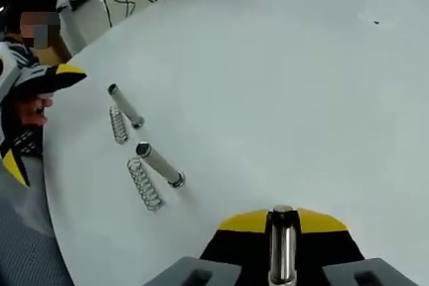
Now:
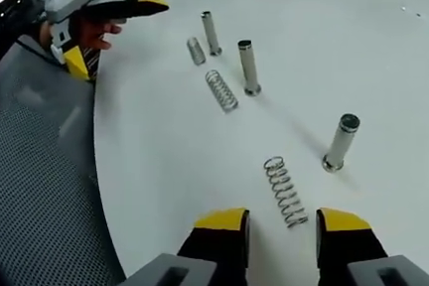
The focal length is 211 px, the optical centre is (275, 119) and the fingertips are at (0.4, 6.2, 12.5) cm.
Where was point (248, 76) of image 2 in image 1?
[164, 173]
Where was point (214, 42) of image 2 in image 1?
[131, 113]
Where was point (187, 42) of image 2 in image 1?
[109, 111]
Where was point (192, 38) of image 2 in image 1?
[113, 106]
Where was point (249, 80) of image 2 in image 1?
[167, 176]
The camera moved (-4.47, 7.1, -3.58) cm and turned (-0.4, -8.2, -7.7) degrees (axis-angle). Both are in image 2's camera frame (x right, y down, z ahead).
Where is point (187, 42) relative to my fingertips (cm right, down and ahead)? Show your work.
In image 1: (109, 111)
Lens distortion: too large to triangulate
Estimated depth ≈ 26.2 cm
Right of the camera ≈ -12.3 cm
Down from the camera ≈ -10.9 cm
Offset = (right, down, depth) - fingertips = (-12.3, -10.9, 26.2) - (0.4, 6.2, 12.5) = (-12.7, -17.1, 13.7) cm
If I closed now, would that point be between the fingertips? no
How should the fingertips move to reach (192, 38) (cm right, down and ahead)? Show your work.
In image 1: (113, 106)
Lens distortion: too large to triangulate
Estimated depth ≈ 26.4 cm
Right of the camera ≈ -11.7 cm
Down from the camera ≈ -11.5 cm
Offset = (right, down, depth) - fingertips = (-11.7, -11.5, 26.4) - (0.4, 6.2, 12.5) = (-12.1, -17.7, 13.9) cm
If I closed now, would that point be between the fingertips? no
